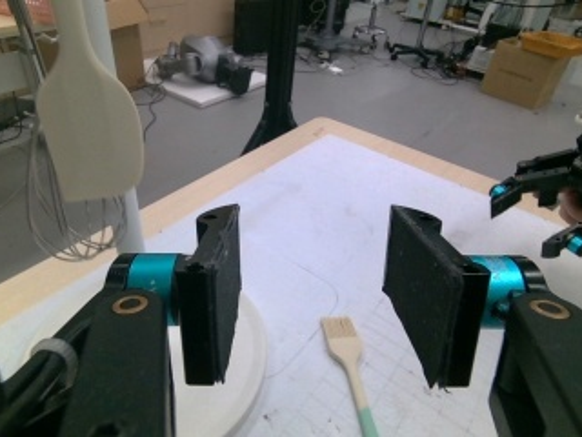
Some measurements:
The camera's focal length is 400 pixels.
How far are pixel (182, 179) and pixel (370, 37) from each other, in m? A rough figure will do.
2.72
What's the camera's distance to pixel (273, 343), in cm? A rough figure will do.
37
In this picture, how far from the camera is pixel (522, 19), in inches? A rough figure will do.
120
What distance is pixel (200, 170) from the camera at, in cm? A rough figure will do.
176
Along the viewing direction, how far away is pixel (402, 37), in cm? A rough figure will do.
374
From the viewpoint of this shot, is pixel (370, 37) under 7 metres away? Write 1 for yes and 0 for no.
1
